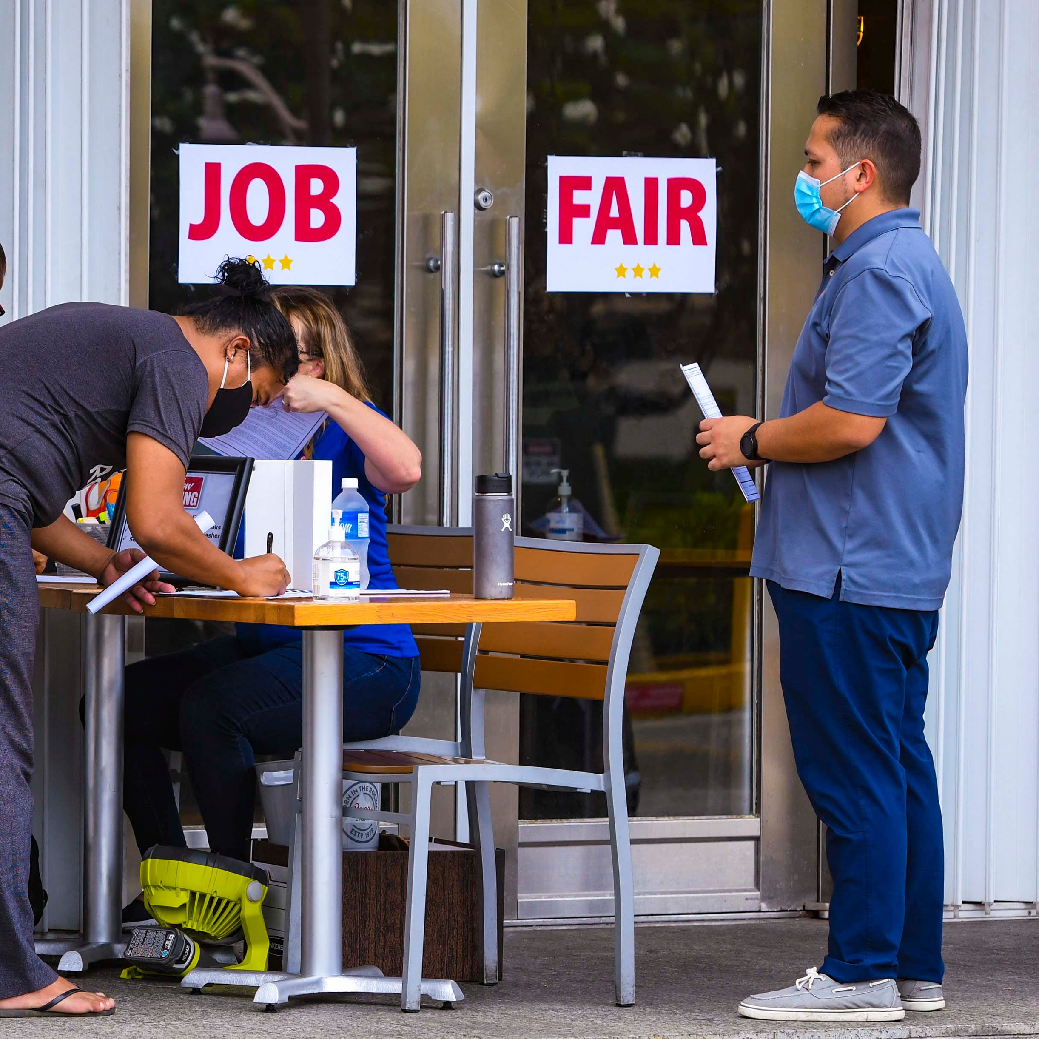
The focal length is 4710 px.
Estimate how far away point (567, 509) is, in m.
12.398
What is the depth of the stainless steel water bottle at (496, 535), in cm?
994.5
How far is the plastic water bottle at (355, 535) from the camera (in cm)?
980.5
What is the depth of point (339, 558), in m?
9.555
